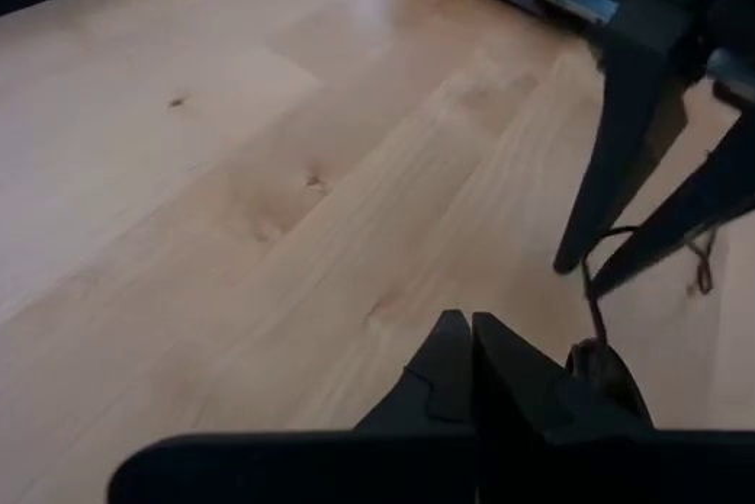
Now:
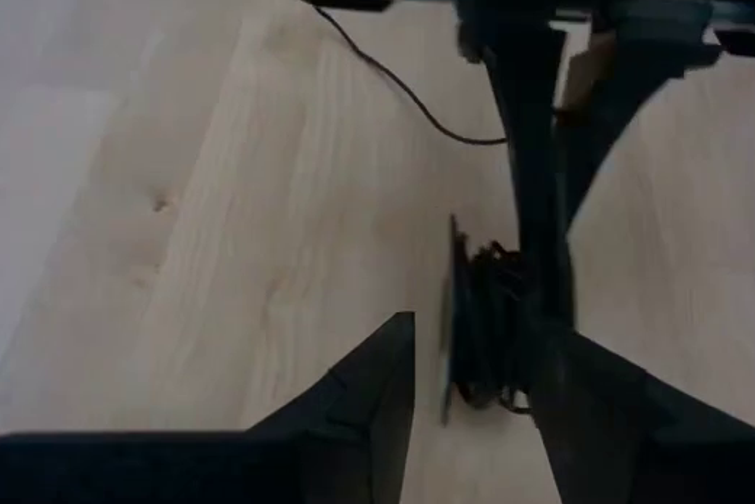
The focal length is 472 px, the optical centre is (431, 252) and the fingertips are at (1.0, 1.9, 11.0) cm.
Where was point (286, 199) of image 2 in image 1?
[428, 229]
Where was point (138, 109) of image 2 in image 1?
[333, 100]
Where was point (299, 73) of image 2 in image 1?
[484, 131]
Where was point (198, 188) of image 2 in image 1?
[353, 183]
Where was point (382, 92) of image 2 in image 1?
[553, 177]
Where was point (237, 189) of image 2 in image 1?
[387, 200]
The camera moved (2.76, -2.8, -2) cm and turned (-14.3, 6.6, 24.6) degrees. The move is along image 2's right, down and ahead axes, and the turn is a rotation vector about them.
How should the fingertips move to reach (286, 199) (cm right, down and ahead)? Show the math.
Match in image 1: (428, 229)
Lens distortion: small
Corrected for the turn = (428, 229) rotated by (14.3, -6.6, -24.6) degrees = (338, 125)
Shift in y = 125 - 199 = -74 px
Pixels from centre = 125 - 252 = -127 px
Depth = (focal length * move down - pixels from centre * move ahead) / shift = (472 * (-2.8) - (-127) * (-2)) / (-74) = (-1321.6 - 254) / (-74) = -1575.6 / (-74) = 21.3 cm
Right of the camera = (x - centre x) * depth / focal length = (286 - 431) * 21.3 / 472 = -6.5 cm
Down from the camera = (y - centre y) * depth / focal length = (199 - 252) * 21.3 / 472 = -2.4 cm
From the fingertips = (right, down, depth) - fingertips = (-6.5, -2.4, 21.3) - (1.0, 1.9, 11.0) = (-7.5, -4.3, 10.3) cm
Between the fingers? no
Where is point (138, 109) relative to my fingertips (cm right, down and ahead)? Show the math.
Match in image 1: (333, 100)
Lens distortion: small
Corrected for the turn = (333, 100) rotated by (14.3, -6.6, -24.6) degrees = (171, 29)
Shift in y = 29 - 109 = -80 px
Pixels from centre = 29 - 252 = -223 px
Depth = (focal length * move down - pixels from centre * move ahead) / shift = (472 * (-2.8) - (-223) * (-2)) / (-80) = (-1321.6 - 446) / (-80) = -1767.6 / (-80) = 22.1 cm
Right of the camera ≈ -13.9 cm
Down from the camera ≈ -6.8 cm
From the fingertips = (right, down, depth) - fingertips = (-13.9, -6.8, 22.1) - (1.0, 1.9, 11.0) = (-14.9, -8.7, 11.1) cm
Between the fingers? no
